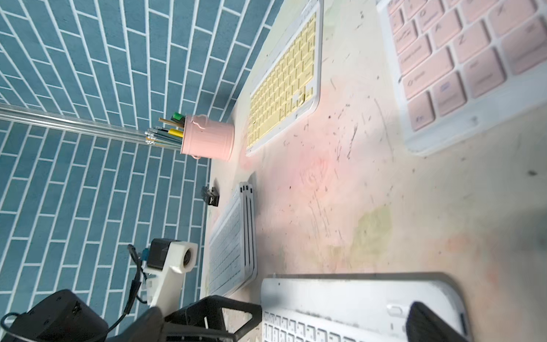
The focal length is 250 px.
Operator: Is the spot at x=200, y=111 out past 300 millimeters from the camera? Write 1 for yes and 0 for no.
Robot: 1
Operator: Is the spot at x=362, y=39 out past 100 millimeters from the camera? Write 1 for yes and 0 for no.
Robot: 1
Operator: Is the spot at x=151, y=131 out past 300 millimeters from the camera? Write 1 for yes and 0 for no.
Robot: 1
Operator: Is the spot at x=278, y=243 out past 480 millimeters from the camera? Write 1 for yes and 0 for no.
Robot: 0
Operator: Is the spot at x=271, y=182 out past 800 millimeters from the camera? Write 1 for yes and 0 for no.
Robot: 0
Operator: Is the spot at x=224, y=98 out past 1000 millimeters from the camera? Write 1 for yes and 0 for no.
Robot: 0
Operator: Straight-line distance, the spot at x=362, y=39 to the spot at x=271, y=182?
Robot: Estimated: 202 millimeters.
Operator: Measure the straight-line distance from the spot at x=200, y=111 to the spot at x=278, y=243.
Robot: The distance is about 570 millimeters.
